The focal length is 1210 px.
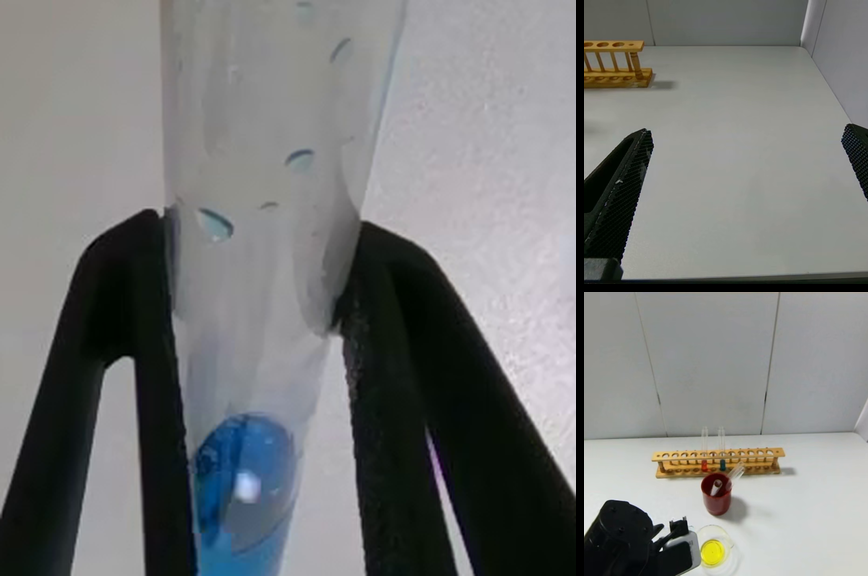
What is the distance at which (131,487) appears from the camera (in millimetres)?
346

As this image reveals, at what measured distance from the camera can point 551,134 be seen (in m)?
0.250

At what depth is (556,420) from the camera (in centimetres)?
26.4

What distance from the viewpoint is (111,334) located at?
12.0cm

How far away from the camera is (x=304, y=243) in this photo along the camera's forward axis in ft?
0.383

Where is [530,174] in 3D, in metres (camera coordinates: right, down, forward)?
(0.049, -0.023, 0.255)

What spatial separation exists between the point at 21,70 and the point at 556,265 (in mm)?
166

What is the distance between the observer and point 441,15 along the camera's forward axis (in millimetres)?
259

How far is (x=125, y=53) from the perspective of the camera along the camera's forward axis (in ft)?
1.033

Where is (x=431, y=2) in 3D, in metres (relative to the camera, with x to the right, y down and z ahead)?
(0.030, -0.060, 0.260)

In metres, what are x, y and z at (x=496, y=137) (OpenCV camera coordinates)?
(0.043, -0.031, 0.258)

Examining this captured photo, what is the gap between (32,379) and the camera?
0.369m

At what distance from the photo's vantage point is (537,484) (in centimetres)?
9.5
